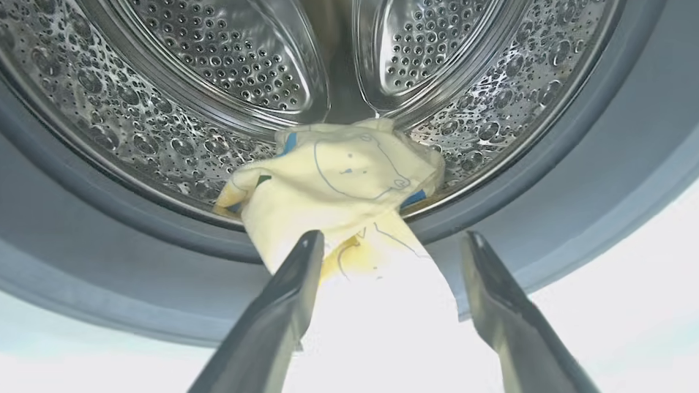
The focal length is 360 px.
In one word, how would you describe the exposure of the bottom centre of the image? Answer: Overexposed
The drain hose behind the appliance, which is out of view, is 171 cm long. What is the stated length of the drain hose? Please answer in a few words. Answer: 171 cm
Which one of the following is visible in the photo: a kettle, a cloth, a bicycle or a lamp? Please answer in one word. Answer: Cloth
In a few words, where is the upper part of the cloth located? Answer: Inside a washing machine drum
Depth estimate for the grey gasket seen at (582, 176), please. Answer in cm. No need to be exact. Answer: The depth of the grey gasket seen at (582, 176) is 18 cm.
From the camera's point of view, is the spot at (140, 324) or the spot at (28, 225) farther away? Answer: Of the spot at (28, 225) and the spot at (140, 324), the camera is farther from the spot at (140, 324).
